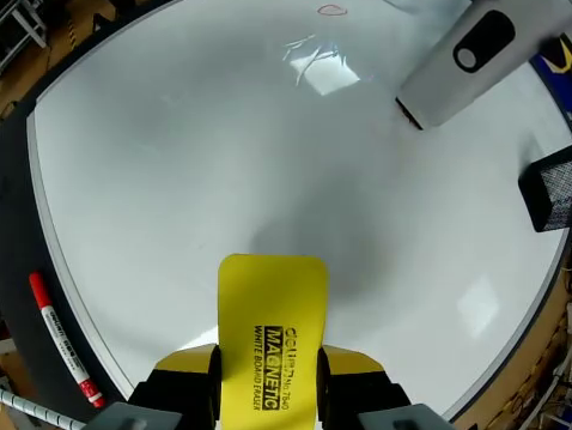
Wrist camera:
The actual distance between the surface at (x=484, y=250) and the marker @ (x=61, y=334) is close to 40.2 centimetres.
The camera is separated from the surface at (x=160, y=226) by 16.8 centimetres.
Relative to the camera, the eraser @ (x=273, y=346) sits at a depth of 9.3 centimetres.
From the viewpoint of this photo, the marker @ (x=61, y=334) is 14.1 centimetres away.
